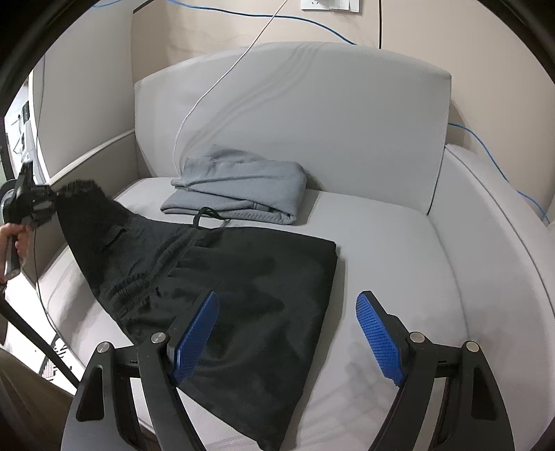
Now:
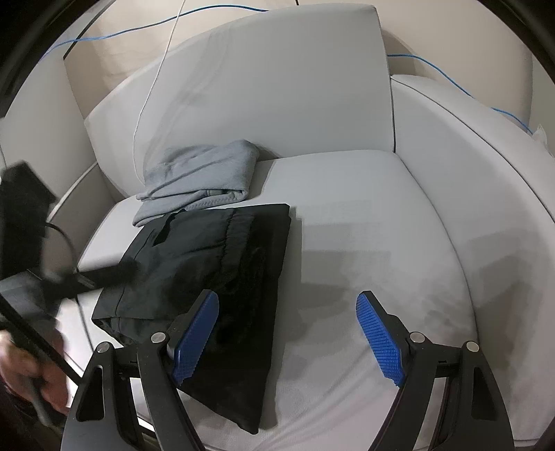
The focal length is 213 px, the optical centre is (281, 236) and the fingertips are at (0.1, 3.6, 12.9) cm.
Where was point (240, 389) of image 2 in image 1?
[265, 409]
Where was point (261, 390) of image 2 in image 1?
[288, 413]
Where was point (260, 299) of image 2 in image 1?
[303, 329]
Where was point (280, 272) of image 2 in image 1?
[325, 309]
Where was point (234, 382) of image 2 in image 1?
[262, 402]
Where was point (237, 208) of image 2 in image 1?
[286, 233]
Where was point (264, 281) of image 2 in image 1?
[308, 314]
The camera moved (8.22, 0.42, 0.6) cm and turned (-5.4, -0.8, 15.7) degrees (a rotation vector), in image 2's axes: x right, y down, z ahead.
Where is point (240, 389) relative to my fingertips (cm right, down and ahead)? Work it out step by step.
In image 1: (265, 409)
Lens distortion: too large to triangulate
Depth ≈ 18.0 cm
Right of the camera ≈ -4.4 cm
Down from the camera ≈ 16.2 cm
Offset = (right, down, depth) - fingertips = (-4.4, 16.2, 18.0) - (0.1, 3.6, 12.9) = (-4.5, 12.6, 5.1) cm
Between the fingers? no
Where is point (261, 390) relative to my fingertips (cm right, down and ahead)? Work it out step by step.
In image 1: (288, 413)
Lens distortion: too large to triangulate
Depth ≈ 18.3 cm
Right of the camera ≈ -2.2 cm
Down from the camera ≈ 16.4 cm
Offset = (right, down, depth) - fingertips = (-2.2, 16.4, 18.3) - (0.1, 3.6, 12.9) = (-2.3, 12.8, 5.4) cm
Between the fingers? no
